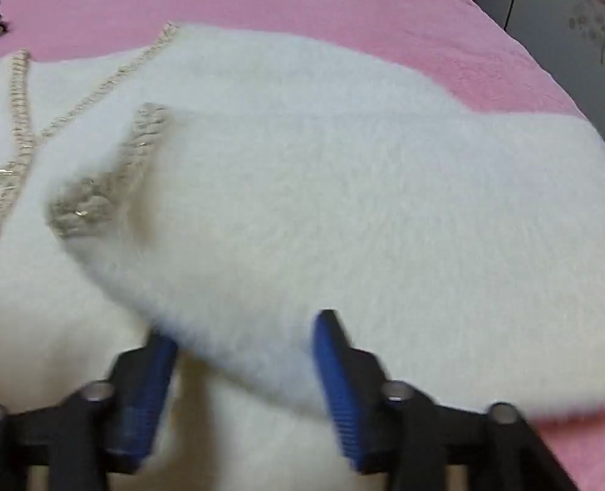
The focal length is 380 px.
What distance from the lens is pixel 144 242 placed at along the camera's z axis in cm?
13.2

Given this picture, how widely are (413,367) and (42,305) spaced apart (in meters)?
0.144

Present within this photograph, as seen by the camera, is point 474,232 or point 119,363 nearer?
point 119,363

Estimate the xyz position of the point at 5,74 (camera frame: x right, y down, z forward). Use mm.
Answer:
(-280, -163, 249)

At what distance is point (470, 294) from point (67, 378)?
150 mm

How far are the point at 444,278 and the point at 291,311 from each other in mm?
59

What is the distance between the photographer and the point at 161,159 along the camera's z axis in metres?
0.160

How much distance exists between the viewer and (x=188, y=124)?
0.178 metres

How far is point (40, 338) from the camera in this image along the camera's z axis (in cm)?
11.7

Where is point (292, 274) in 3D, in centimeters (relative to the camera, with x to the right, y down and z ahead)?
(-0.3, 1.0, 13.3)

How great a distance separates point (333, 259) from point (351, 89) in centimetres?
12.6

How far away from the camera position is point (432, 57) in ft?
0.922

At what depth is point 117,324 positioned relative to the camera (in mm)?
124

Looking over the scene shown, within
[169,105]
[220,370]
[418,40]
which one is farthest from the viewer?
[418,40]

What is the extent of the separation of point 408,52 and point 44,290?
0.311m

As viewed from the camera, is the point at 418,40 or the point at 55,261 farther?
the point at 418,40

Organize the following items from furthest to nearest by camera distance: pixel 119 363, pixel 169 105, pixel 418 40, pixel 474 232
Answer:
pixel 418 40 → pixel 169 105 → pixel 474 232 → pixel 119 363

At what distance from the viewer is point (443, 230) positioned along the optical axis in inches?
5.72

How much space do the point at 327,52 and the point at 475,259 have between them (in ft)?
0.605

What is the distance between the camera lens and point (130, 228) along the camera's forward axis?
13.5 cm

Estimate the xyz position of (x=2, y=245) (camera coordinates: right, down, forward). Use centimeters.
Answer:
(-14.3, 0.3, 13.9)

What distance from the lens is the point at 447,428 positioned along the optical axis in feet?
0.238
